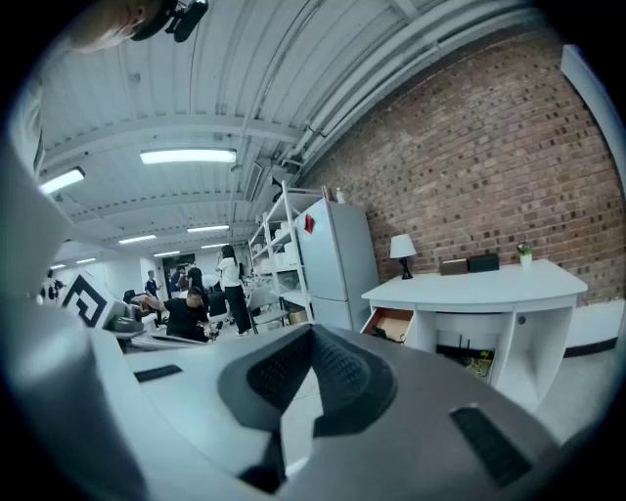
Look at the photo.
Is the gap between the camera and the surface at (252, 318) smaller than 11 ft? Yes.
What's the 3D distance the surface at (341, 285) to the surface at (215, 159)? 7.0 ft.
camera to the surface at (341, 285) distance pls 3.7 ft.
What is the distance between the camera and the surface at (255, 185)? 8.2 ft.
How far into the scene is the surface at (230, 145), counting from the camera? 5.7 ft.
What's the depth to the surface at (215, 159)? 5.0 ft.
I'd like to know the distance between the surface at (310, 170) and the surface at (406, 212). 5.7 ft.
